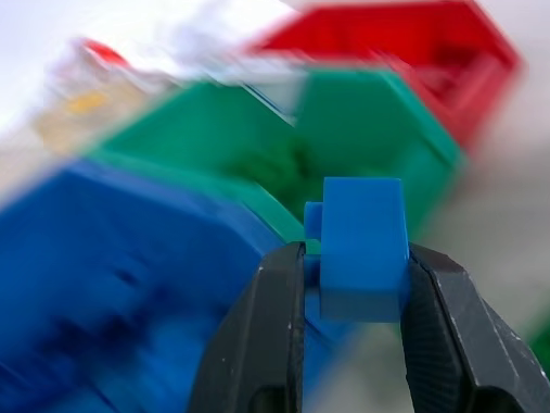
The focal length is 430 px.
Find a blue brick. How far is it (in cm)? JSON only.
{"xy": [363, 243], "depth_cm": 9.1}
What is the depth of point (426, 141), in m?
0.230
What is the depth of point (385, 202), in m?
0.096
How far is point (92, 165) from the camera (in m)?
0.222
